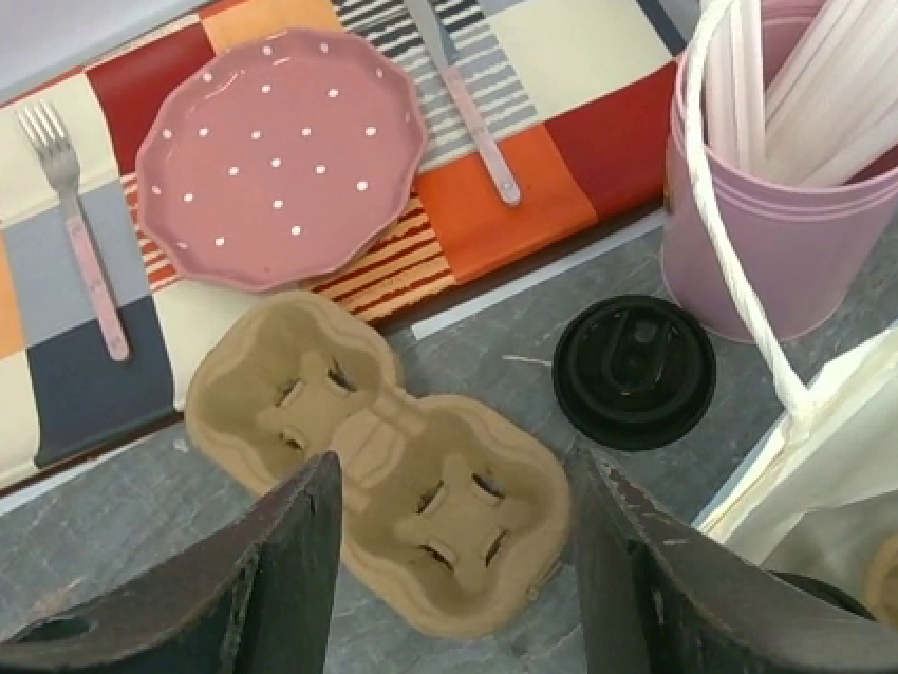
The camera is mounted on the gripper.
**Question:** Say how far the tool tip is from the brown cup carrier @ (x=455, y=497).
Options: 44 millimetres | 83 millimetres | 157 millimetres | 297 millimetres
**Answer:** 297 millimetres

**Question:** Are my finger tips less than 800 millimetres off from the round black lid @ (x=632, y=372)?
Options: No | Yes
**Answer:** Yes

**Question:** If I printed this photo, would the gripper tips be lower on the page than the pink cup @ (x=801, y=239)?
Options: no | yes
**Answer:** yes

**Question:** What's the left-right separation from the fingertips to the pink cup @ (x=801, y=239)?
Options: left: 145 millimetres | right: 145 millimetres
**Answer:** right: 145 millimetres

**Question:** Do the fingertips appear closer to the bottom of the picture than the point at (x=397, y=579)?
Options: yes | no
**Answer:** no

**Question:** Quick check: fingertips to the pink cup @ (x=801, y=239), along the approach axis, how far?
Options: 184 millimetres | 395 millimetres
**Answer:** 184 millimetres

